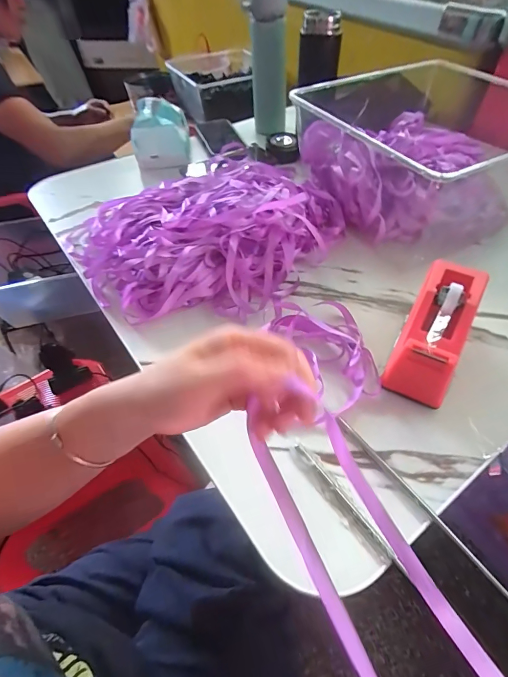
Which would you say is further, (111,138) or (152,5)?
(152,5)

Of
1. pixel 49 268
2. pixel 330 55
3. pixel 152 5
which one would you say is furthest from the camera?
pixel 152 5

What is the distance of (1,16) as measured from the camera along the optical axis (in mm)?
864

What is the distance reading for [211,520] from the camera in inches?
14.81

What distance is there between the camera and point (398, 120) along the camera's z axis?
600 millimetres

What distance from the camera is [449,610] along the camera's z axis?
7.25 inches

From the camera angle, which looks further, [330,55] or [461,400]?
[330,55]

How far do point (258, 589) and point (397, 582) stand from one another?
27.34 inches

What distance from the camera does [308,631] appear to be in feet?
2.508

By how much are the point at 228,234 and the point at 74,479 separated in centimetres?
31.1

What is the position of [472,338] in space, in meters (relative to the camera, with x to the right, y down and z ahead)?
(0.251, 0.001, 0.401)

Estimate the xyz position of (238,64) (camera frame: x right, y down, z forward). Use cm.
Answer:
(-5.2, -101.0, 136.3)

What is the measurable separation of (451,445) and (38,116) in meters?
1.120

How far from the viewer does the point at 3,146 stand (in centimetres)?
108.1

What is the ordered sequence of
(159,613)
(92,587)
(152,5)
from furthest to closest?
(152,5), (92,587), (159,613)

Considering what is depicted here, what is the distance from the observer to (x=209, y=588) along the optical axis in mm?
327

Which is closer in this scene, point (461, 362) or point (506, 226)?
point (461, 362)

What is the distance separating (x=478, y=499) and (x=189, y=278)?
55.6 cm

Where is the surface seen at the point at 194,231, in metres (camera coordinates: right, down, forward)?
(-0.074, -0.135, 0.462)

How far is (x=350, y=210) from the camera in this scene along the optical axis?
51.6 cm

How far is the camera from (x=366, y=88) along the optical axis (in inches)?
28.79

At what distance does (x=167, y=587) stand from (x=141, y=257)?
36.4cm

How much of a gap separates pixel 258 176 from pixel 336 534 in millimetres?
482
